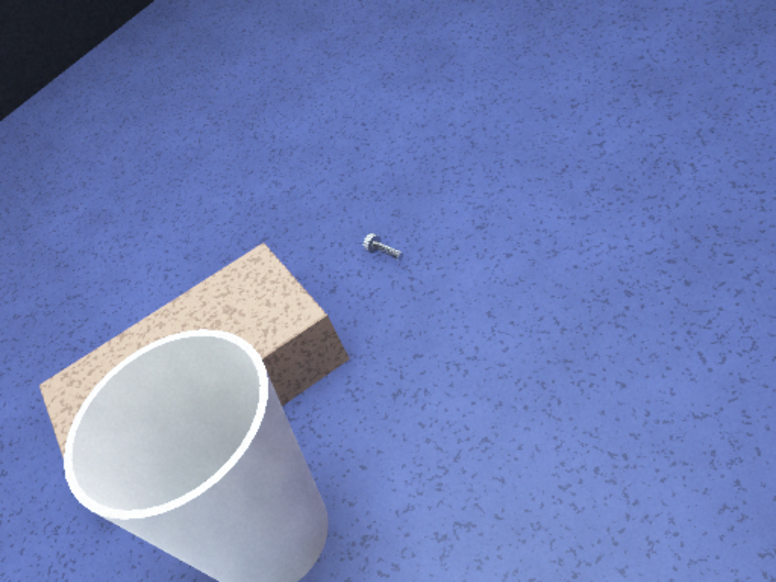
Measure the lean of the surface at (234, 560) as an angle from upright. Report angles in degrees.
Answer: 7
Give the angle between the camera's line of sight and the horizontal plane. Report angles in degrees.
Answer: 45
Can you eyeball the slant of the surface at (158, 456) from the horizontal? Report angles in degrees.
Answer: 83
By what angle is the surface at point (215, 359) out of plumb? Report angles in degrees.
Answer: 7
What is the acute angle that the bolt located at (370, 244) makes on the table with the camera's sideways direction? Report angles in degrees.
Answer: 43
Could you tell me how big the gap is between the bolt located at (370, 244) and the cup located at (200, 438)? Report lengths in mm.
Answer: 146
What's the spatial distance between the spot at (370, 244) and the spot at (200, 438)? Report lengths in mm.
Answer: 171
